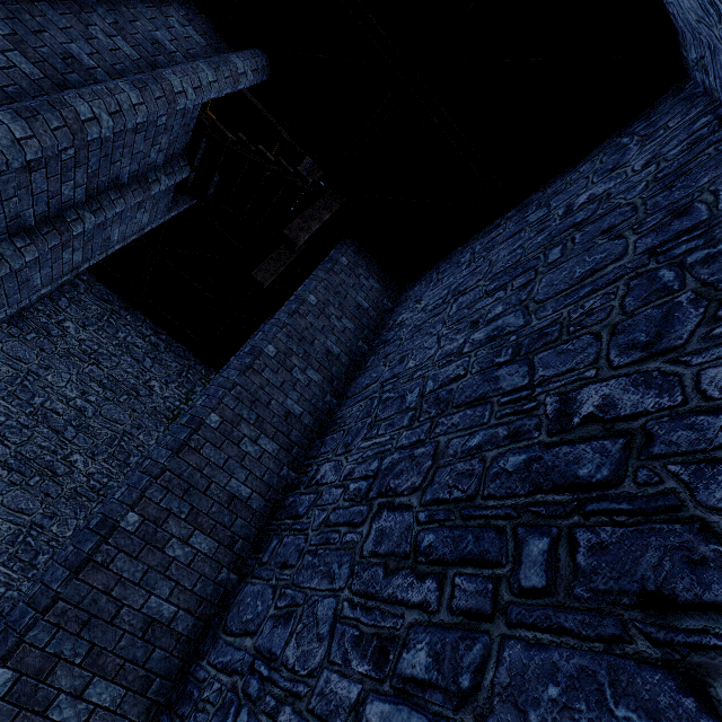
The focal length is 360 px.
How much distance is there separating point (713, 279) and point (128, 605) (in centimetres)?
603

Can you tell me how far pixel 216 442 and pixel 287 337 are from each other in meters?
2.16

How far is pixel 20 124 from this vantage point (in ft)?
11.9

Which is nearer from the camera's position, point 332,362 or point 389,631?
point 389,631

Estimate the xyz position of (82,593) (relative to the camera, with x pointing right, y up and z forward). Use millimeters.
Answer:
(-2884, -2416, 3744)

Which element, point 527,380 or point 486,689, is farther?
point 527,380

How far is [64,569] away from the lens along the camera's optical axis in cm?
380

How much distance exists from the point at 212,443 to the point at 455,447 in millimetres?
3432

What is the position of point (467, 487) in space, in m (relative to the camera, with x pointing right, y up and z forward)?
(0.82, -0.97, 2.77)

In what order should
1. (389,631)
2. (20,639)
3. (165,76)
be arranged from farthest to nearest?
(165,76) > (20,639) > (389,631)

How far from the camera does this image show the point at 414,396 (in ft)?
14.6

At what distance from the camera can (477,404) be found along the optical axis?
3.38 metres

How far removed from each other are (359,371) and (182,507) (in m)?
3.58

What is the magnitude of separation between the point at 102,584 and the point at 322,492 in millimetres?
2488

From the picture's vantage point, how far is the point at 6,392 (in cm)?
1158

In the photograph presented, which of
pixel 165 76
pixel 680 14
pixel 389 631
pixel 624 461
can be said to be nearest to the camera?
pixel 624 461

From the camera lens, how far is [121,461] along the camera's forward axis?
12750 mm

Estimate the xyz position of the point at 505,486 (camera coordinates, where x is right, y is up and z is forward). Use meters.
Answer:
(1.01, -0.87, 2.51)

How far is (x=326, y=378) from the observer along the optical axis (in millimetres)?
6566

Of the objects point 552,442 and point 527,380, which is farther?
point 527,380

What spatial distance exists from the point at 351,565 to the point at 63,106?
5.63 m

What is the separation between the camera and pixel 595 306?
10.2ft

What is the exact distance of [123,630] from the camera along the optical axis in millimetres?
3834
